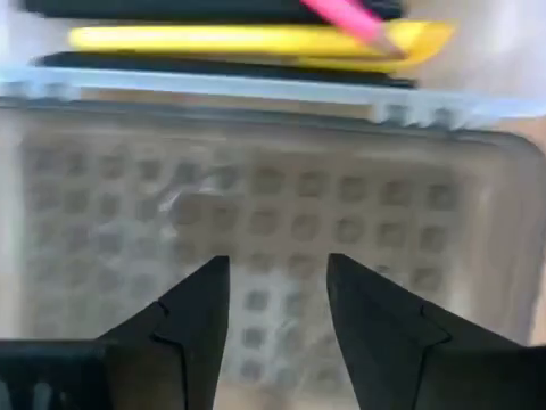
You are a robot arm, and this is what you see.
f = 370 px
Operator: Give the range difference of the surface at column 509, row 275 relative to the surface at column 271, row 57. A rough figure will do.
Robot: 3 cm.
Operator: Are the camera and the surface at column 532, row 34 separated by more than 8.8 cm?
Robot: Yep.
Operator: Work out how far the surface at column 217, row 125 is from the camera's viewpoint. A rough figure will do.
Robot: 14 cm.
Operator: Depth reading at the surface at column 30, row 114? A rough figure will do.
Robot: 14 cm.
Operator: Estimate the distance from the camera to the surface at column 445, row 257. A rough figure will do.
Robot: 16 cm.
